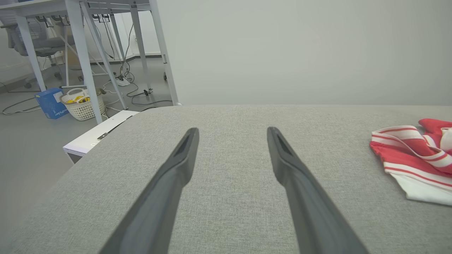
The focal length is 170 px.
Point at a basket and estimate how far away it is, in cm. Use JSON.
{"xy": [80, 110], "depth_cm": 115.4}
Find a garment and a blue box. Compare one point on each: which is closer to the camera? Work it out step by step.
Garment: at (415, 153), depth ≈ 24.1 cm
Blue box: at (47, 97), depth ≈ 117.5 cm
Compare the depths: 24.1 < 117.5
Answer: garment
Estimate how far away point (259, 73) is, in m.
0.648
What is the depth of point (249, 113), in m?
0.421
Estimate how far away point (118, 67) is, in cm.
226.6
